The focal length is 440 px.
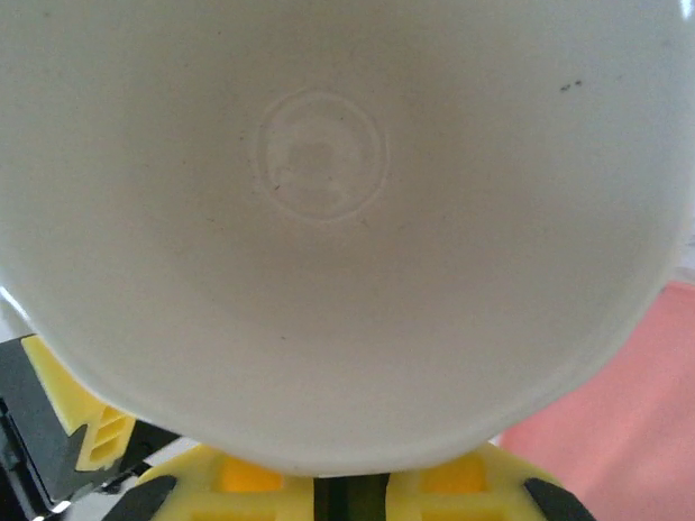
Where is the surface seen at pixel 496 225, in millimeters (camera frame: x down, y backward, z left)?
(-6, -80, -27)

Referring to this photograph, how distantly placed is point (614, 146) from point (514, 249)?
0.021m

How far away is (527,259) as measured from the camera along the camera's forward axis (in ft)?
0.236

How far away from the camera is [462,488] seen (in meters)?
0.063

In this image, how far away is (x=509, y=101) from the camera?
81 millimetres

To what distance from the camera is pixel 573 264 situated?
0.215ft

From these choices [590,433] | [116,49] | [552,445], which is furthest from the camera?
[552,445]

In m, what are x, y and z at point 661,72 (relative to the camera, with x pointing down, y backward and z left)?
(-0.027, -0.062, -0.045)

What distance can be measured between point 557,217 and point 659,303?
27.0 cm

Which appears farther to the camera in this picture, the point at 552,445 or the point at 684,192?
the point at 552,445

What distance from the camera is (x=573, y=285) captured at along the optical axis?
0.208 feet

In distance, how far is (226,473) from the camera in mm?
65

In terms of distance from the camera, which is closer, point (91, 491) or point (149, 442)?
point (91, 491)

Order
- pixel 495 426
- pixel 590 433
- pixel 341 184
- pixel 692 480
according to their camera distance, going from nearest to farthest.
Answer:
pixel 495 426, pixel 341 184, pixel 692 480, pixel 590 433

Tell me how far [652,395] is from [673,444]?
0.092 ft

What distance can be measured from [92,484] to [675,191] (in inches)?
7.54

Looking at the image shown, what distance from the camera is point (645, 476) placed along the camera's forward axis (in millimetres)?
261

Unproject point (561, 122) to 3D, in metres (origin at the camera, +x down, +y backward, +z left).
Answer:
(-0.023, -0.073, -0.036)

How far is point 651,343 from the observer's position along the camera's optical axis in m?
0.279

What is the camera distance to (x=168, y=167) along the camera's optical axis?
91mm

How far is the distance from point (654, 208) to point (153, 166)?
0.284ft

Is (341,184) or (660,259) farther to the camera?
(341,184)
